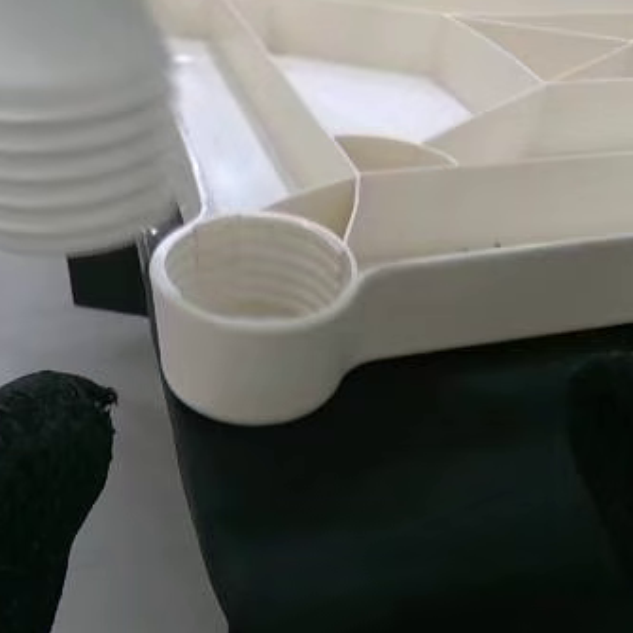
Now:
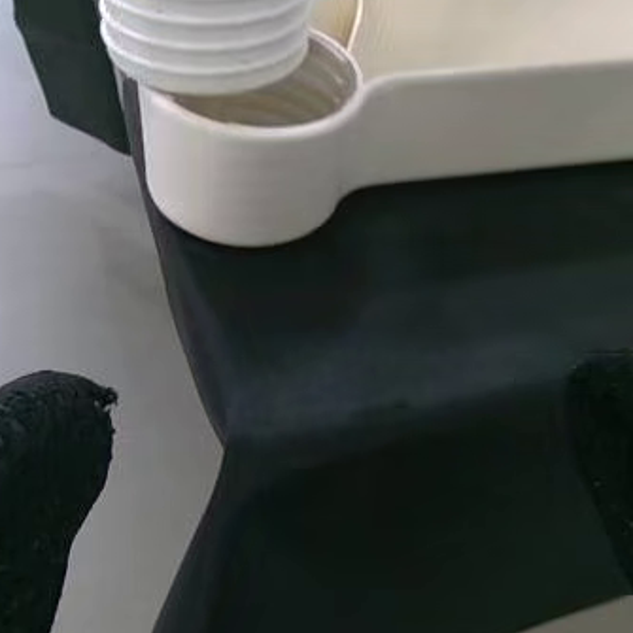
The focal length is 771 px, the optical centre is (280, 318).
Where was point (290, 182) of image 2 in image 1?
[290, 366]
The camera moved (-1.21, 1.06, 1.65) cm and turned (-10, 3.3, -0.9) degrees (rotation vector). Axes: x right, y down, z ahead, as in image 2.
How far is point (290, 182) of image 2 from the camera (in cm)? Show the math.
Match in image 1: (290, 366)
Lens distortion: small
With the camera's turn undone = (290, 366) rotated by (10, -3.3, 0.9) degrees = (246, 231)
Parallax in y = 231 - 182 = 49 px
Pixels from centre = 231 - 318 = -87 px
Depth = (focal length · move down - pixels from centre · move ahead) / parallax = (771 · 1.06 - (-87) · 1.65) / 49 = (817.26 - (-143.55)) / 49 = 960.81 / 49 = 19.6 cm
